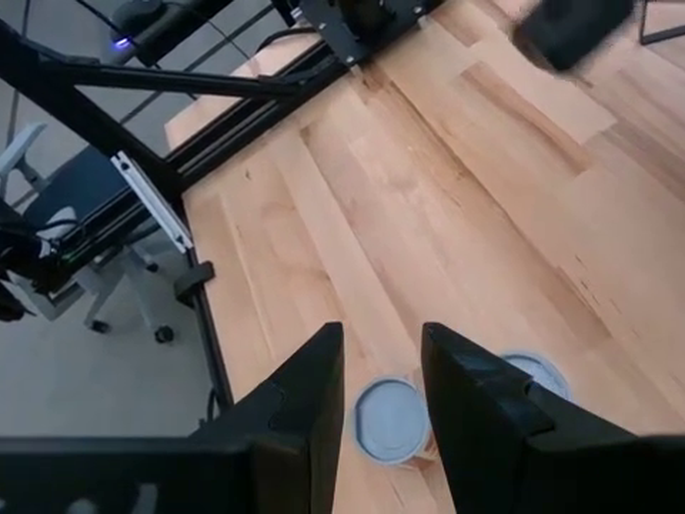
Point (453,133) has a depth from the camera of 51.3 cm.
The direct distance between point (29,136) and point (651,23) works out to 198.4 cm.
Weighing point (186,36) against point (441,32) for camera distance, the nearer is point (441,32).
From the lens, point (33,359) is about 209.2 cm away.
Weighing point (29,136) against point (651,23) for camera distance, the nearer is point (651,23).
The distance between the lens and point (662,150) is 40.0 cm.
